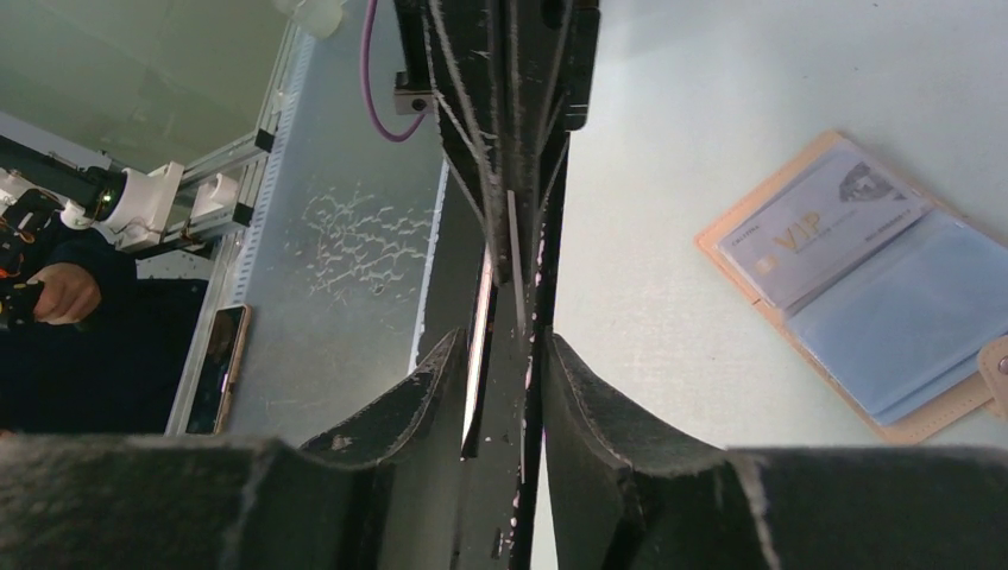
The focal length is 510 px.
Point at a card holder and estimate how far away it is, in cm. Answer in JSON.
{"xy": [890, 329], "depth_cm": 25.6}
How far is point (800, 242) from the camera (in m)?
0.293
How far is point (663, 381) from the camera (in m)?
0.325
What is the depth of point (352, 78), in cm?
69.0
